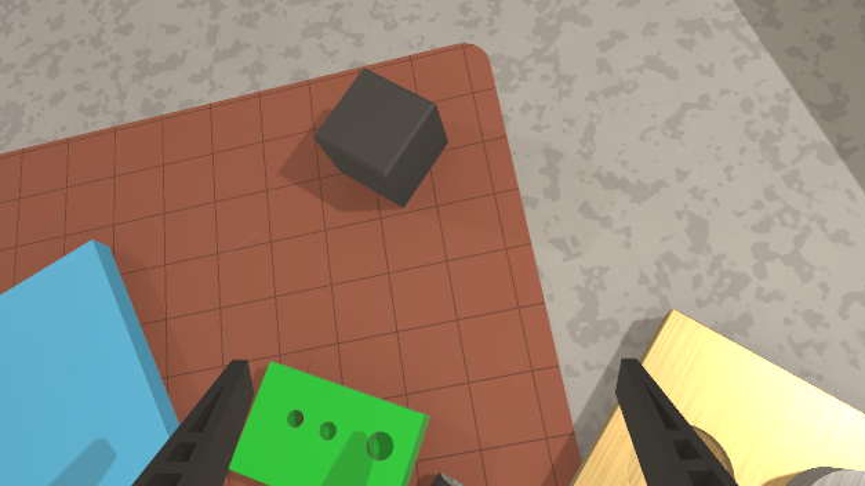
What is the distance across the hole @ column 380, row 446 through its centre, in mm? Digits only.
12
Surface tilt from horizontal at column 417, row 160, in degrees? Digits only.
90
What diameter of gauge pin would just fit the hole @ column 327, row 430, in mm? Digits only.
8
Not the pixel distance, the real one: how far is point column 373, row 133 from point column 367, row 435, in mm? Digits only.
130
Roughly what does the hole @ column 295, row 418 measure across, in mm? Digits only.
8
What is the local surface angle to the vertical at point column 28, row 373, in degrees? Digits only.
90
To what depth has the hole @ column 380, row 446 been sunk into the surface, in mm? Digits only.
11
